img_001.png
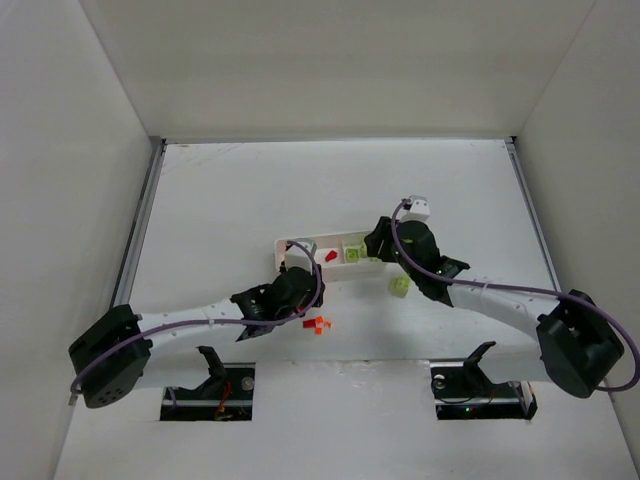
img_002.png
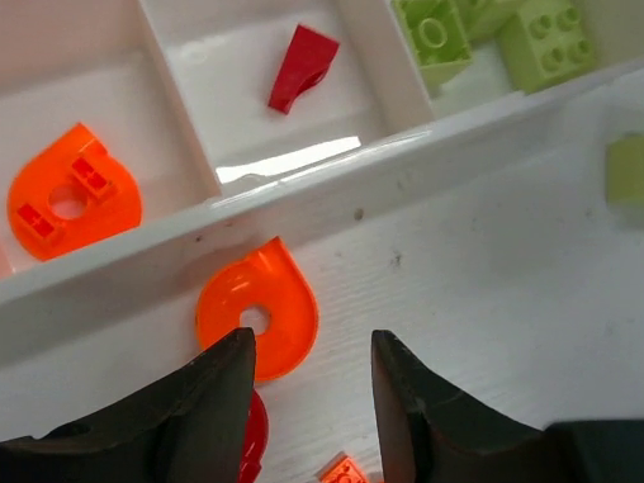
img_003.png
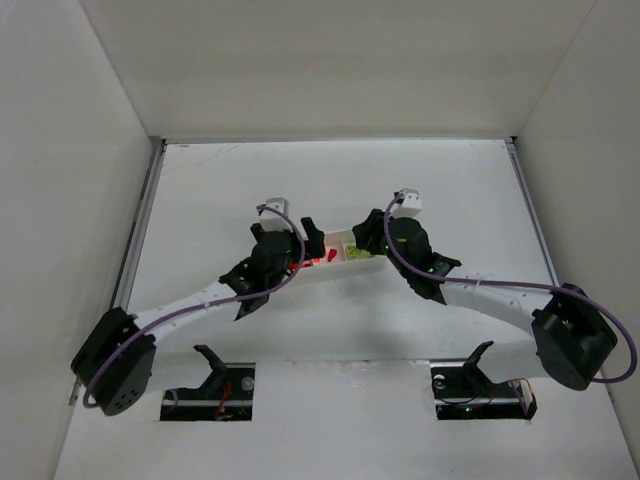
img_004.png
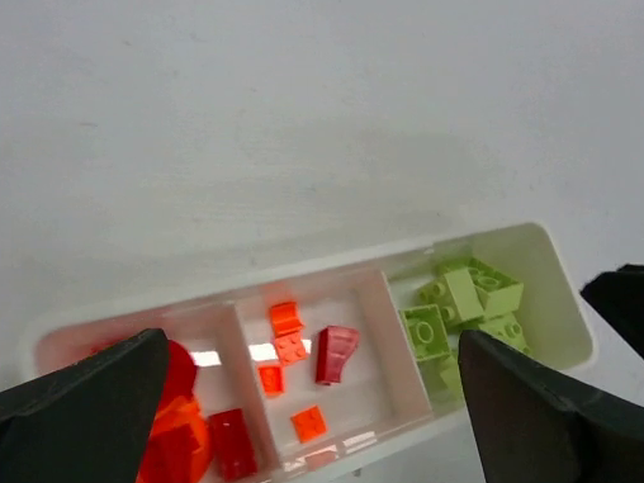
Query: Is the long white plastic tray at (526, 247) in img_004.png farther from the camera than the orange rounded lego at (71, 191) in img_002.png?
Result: Yes.
